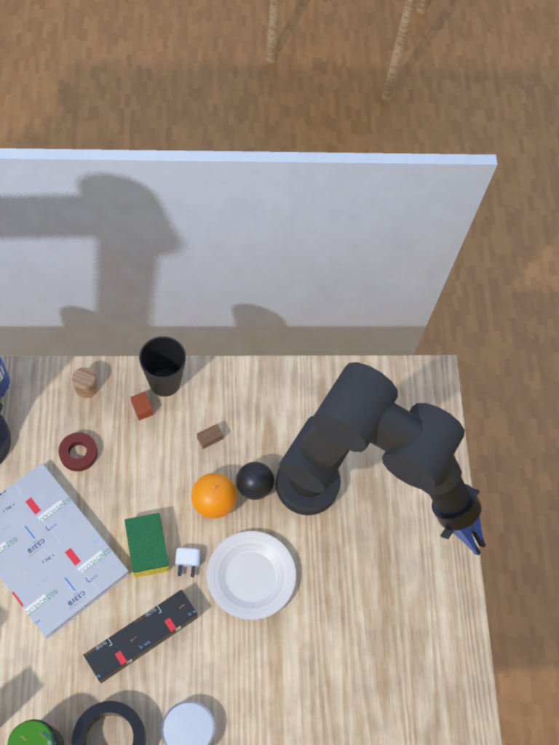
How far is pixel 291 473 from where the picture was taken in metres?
1.616

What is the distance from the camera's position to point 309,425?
161.3 cm

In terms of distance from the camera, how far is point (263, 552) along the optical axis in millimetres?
1710

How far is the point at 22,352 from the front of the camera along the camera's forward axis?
2.260 meters

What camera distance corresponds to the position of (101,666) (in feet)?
5.196

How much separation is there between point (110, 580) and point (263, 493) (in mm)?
292

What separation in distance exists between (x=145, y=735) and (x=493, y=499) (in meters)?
1.258

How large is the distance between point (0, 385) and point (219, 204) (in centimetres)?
50.1

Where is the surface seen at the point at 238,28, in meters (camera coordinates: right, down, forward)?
(-0.129, -1.082, 3.137)

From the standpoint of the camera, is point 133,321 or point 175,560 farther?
point 133,321

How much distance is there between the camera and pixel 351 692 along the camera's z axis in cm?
163.0

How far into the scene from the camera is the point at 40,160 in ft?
5.294

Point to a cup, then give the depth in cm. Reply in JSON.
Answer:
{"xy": [163, 364], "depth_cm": 182.7}

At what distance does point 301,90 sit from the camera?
305.3 centimetres

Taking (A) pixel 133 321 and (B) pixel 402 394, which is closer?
(B) pixel 402 394

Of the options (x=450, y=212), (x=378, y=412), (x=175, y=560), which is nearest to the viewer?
(x=378, y=412)

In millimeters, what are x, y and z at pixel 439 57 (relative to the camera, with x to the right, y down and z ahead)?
(504, -995, 3144)

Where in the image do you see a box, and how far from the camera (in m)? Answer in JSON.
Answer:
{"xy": [140, 636], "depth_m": 1.607}

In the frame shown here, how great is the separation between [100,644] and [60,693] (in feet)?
0.335
